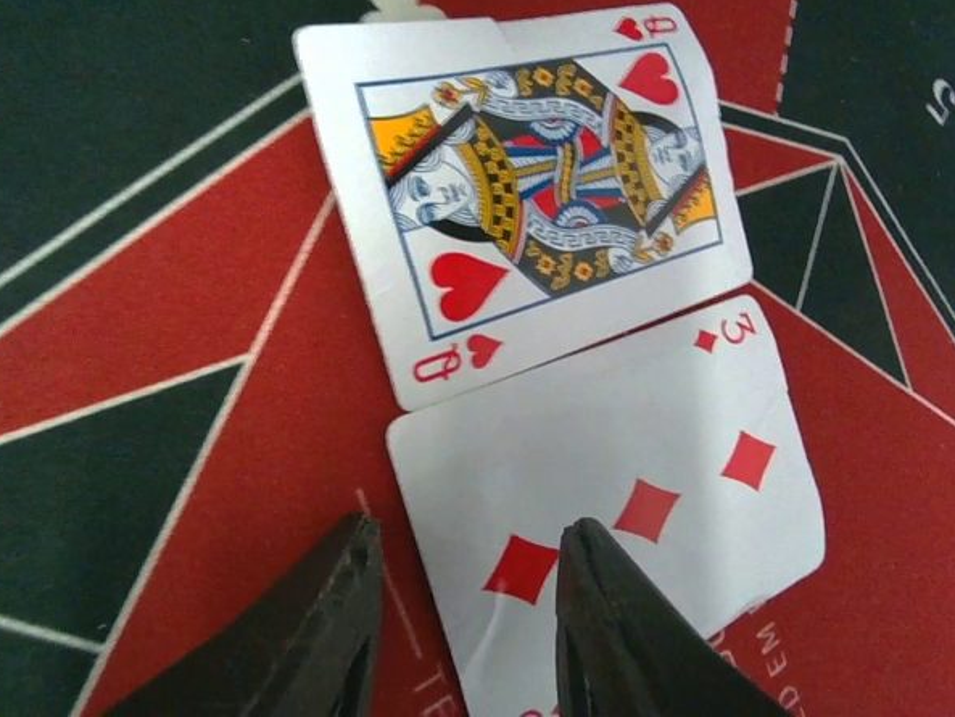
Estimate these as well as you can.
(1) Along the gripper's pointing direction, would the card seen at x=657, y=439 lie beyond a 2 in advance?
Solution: no
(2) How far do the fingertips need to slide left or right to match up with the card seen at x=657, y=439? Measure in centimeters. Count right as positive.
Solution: 3.5
